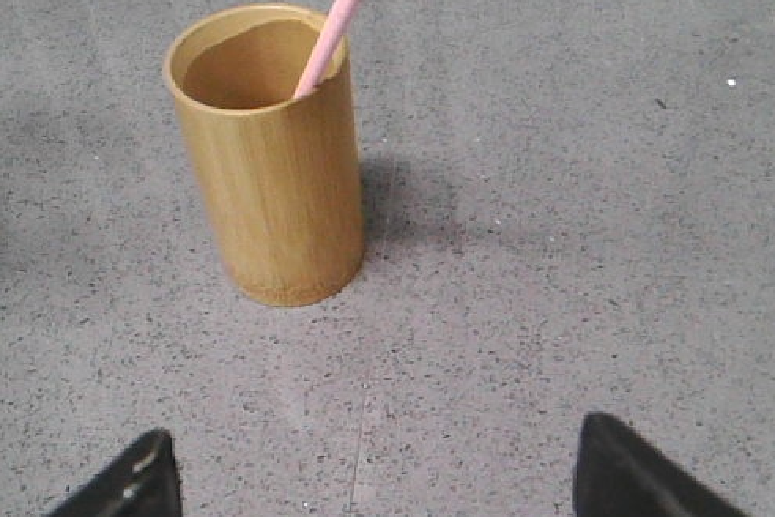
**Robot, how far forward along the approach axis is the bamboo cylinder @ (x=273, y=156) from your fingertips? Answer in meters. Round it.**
0.22 meters

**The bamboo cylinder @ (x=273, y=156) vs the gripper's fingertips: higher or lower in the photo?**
Higher

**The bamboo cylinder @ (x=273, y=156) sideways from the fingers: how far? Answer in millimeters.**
Left by 46 millimeters

